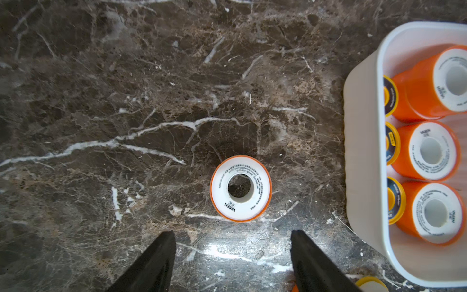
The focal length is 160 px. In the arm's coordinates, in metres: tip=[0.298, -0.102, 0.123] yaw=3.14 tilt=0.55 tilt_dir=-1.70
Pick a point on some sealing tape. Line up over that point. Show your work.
Sealing tape: pixel (244, 209)
Where the gripper would land: (225, 199)
Gap right in the image ≈ 0.021 m
Gap up in the image ≈ -0.011 m
Image right, in the arm's axes = (cos(yaw), sin(yaw)) = (cos(3.14), sin(3.14)) = (-1.000, 0.002)
Image up, in the arm's axes = (-sin(yaw), cos(yaw)) = (-0.002, -1.000)
Move = gap right * image right + gap up * image up = 0.021 * (-1.000, 0.002) + (-0.011) * (-0.002, -1.000) = (-0.021, 0.011) m
Goal = tip + move = (0.298, -0.102) + (-0.021, 0.011) = (0.277, -0.091) m
Length of the move = sqrt((-0.021)^2 + 0.011^2) = 0.024 m
Lined up before the move (within 0.02 m)? 0.024 >= 0.02, so no
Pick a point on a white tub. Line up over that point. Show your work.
White tub: pixel (417, 262)
Where the gripper would land: (225, 199)
Gap right in the image ≈ 0.208 m
Gap up in the image ≈ -0.064 m
Image right, in the arm's axes = (cos(yaw), sin(yaw)) = (cos(3.14), sin(3.14)) = (-1.000, 0.002)
Image up, in the arm's axes = (-sin(yaw), cos(yaw)) = (-0.002, -1.000)
Move = gap right * image right + gap up * image up = 0.208 * (-1.000, 0.002) + (-0.064) * (-0.002, -1.000) = (-0.208, 0.064) m
Goal = tip + move = (0.298, -0.102) + (-0.208, 0.064) = (0.090, -0.038) m
Length of the move = sqrt((-0.208)^2 + 0.064^2) = 0.218 m
Lined up before the move (within 0.02 m)? 0.218 >= 0.02, so no
